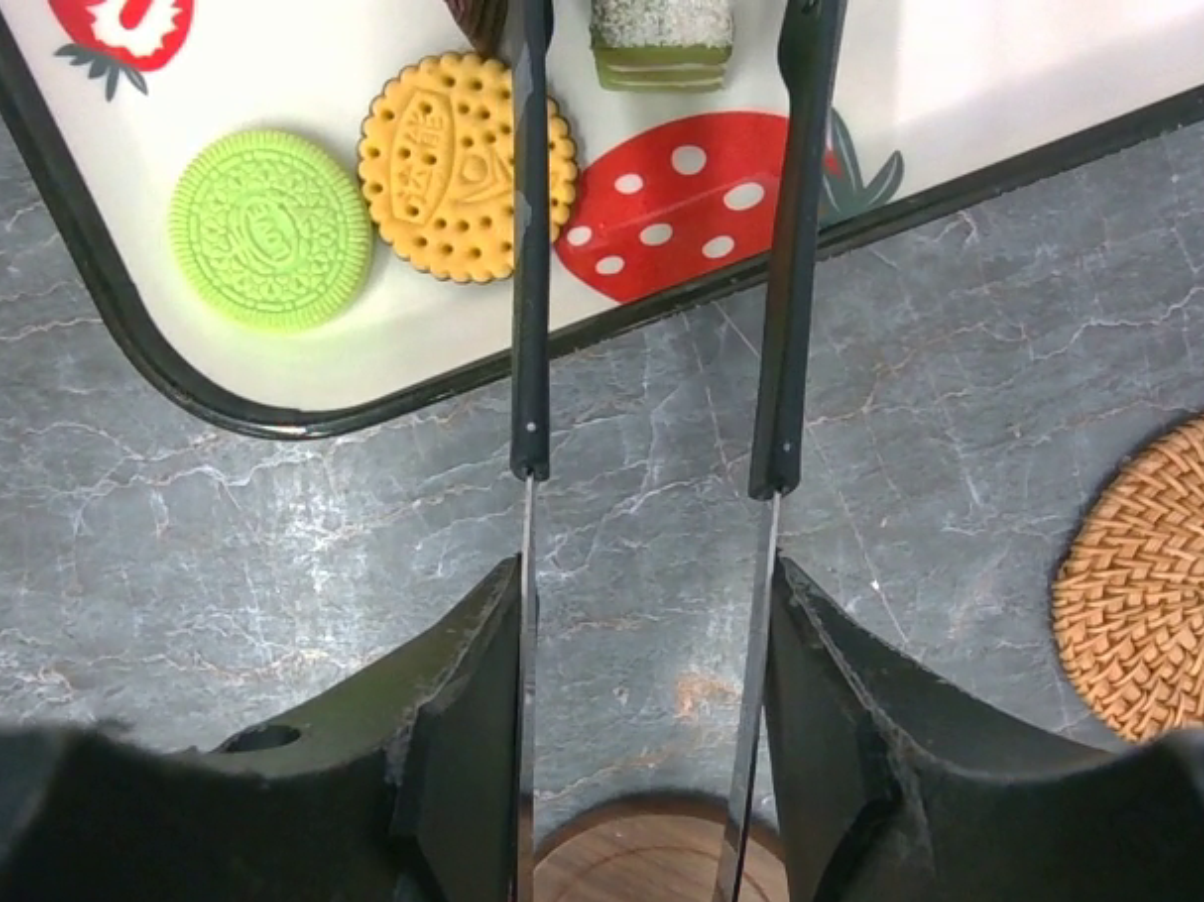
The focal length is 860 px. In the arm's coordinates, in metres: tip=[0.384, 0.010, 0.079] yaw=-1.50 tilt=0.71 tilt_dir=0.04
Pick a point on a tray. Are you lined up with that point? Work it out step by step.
Tray: pixel (992, 88)
Spot straight below the gripper: (645, 497)
Gap right in the picture ≈ 0.080 m
Gap up in the picture ≈ 0.097 m
Picture right, in the arm's axes = (cos(yaw), sin(yaw)) = (cos(-1.50), sin(-1.50)) = (0.071, -0.997)
Picture up, in the arm's axes = (-sin(yaw), cos(yaw)) = (0.997, 0.071)
Move = gap right × picture right + gap up × picture up = 0.080 × (0.071, -0.997) + 0.097 × (0.997, 0.071) = (0.102, -0.073) m
Goal = tip + move = (0.384, 0.010) + (0.102, -0.073) = (0.486, -0.063) m
Length of the move = √(0.102² + (-0.073)²) = 0.125 m
Lined up (within 0.02 m)? 0.125 ≥ 0.02, so no
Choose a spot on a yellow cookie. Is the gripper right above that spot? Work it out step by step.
Yellow cookie: pixel (437, 147)
Spot straight below the gripper: (645, 497)
Gap right in the picture ≈ -0.045 m
Gap up in the picture ≈ 0.082 m
Picture right, in the arm's axes = (cos(yaw), sin(yaw)) = (cos(-1.50), sin(-1.50)) = (0.071, -0.997)
Picture up, in the arm's axes = (-sin(yaw), cos(yaw)) = (0.997, 0.071)
Move = gap right × picture right + gap up × picture up = -0.045 × (0.071, -0.997) + 0.082 × (0.997, 0.071) = (0.079, 0.051) m
Goal = tip + move = (0.384, 0.010) + (0.079, 0.051) = (0.463, 0.061) m
Length of the move = √(0.079² + 0.051²) = 0.094 m
Lined up (within 0.02 m)? 0.094 ≥ 0.02, so no
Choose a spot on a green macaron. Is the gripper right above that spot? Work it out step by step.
Green macaron: pixel (274, 238)
Spot straight below the gripper: (645, 497)
Gap right in the picture ≈ -0.083 m
Gap up in the picture ≈ 0.063 m
Picture right, in the arm's axes = (cos(yaw), sin(yaw)) = (cos(-1.50), sin(-1.50)) = (0.071, -0.997)
Picture up, in the arm's axes = (-sin(yaw), cos(yaw)) = (0.997, 0.071)
Move = gap right × picture right + gap up × picture up = -0.083 × (0.071, -0.997) + 0.063 × (0.997, 0.071) = (0.057, 0.087) m
Goal = tip + move = (0.384, 0.010) + (0.057, 0.087) = (0.441, 0.097) m
Length of the move = √(0.057² + 0.087²) = 0.104 m
Lined up (within 0.02 m)? 0.104 ≥ 0.02, so no
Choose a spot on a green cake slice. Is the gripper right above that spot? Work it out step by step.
Green cake slice: pixel (641, 60)
Spot straight below the gripper: (645, 497)
Gap right in the picture ≈ 0.000 m
Gap up in the picture ≈ 0.095 m
Picture right, in the arm's axes = (cos(yaw), sin(yaw)) = (cos(-1.50), sin(-1.50)) = (0.071, -0.997)
Picture up, in the arm's axes = (-sin(yaw), cos(yaw)) = (0.997, 0.071)
Move = gap right × picture right + gap up × picture up = 0.000 × (0.071, -0.997) + 0.095 × (0.997, 0.071) = (0.095, 0.007) m
Goal = tip + move = (0.384, 0.010) + (0.095, 0.007) = (0.479, 0.017) m
Length of the move = √(0.095² + 0.007²) = 0.095 m
Lined up (within 0.02 m)? 0.095 ≥ 0.02, so no
